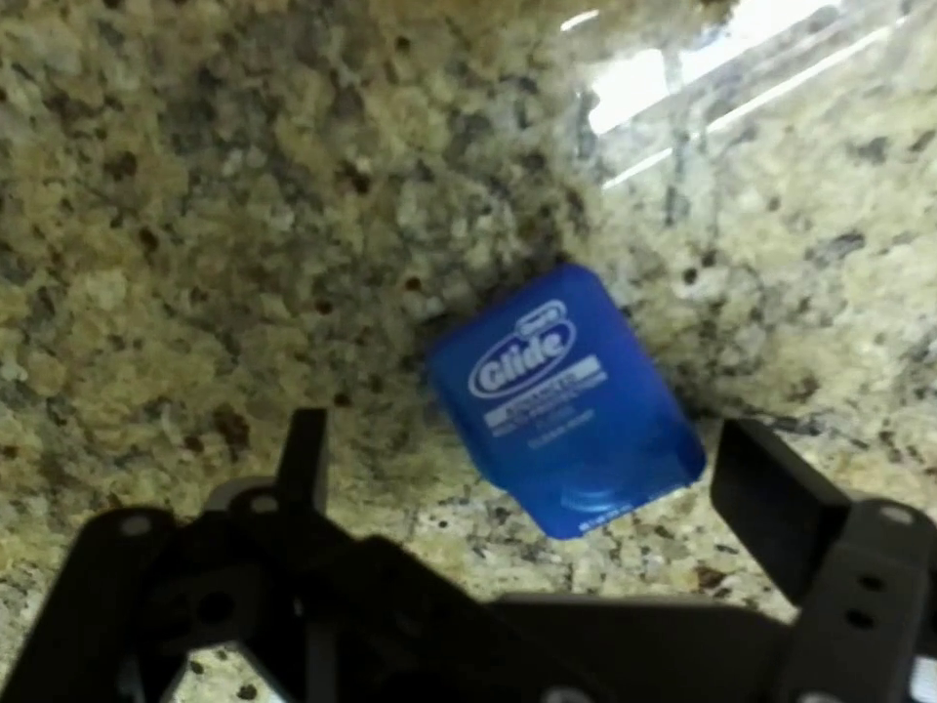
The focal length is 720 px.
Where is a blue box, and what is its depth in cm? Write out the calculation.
Location: (576, 431)
Edge pixels: (497, 305), (625, 512)
Size in the image = √((625 - 497)² + (512 - 305)²) = 243 px
Actual size ≈ 5.1 cm
Depth = focal length × actual size / size in the image = 720 × 5.1 / 243 = 15.1 cm
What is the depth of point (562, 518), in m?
0.152
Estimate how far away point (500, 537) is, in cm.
18.3
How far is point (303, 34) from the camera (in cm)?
13.3
